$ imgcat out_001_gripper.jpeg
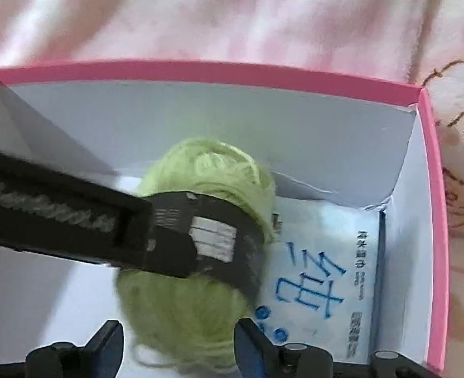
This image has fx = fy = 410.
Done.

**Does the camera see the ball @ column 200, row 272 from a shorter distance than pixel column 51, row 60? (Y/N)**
Y

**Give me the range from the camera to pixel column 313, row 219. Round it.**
26 cm

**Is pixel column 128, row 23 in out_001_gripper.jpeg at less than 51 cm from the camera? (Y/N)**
Y

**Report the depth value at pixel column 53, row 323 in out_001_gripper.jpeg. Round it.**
24 cm

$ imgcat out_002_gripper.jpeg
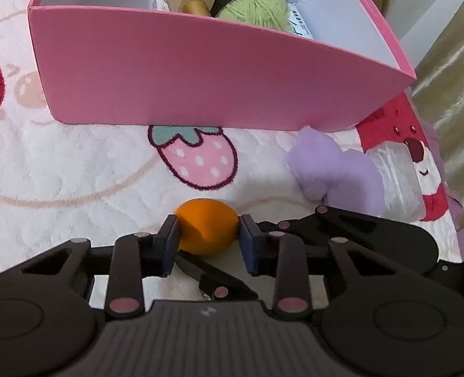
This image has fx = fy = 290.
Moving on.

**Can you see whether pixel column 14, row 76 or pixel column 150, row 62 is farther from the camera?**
pixel column 14, row 76

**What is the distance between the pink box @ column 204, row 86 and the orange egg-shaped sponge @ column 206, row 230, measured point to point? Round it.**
9 cm

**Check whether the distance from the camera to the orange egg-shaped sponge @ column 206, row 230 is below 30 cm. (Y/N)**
Y

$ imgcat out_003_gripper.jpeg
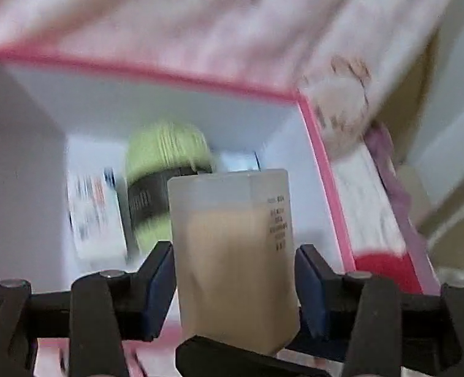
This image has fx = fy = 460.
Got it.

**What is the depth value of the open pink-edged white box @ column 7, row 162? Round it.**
38 cm

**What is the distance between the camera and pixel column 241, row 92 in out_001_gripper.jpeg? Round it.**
23 cm

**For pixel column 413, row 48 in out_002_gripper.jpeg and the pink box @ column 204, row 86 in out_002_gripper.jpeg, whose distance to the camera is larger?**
pixel column 413, row 48 in out_002_gripper.jpeg

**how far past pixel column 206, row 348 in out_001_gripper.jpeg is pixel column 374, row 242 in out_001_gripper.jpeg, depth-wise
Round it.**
7 cm

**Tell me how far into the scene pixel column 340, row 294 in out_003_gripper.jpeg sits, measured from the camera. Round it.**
11 cm

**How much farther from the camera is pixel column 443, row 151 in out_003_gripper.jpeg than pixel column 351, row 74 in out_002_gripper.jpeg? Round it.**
81 cm

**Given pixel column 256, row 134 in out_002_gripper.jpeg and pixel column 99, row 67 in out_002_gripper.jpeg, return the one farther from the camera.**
pixel column 256, row 134 in out_002_gripper.jpeg

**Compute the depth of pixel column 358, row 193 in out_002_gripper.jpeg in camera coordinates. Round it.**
23 cm

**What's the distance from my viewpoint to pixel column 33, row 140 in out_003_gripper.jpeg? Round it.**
40 cm

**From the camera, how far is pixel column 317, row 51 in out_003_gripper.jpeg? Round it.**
42 cm

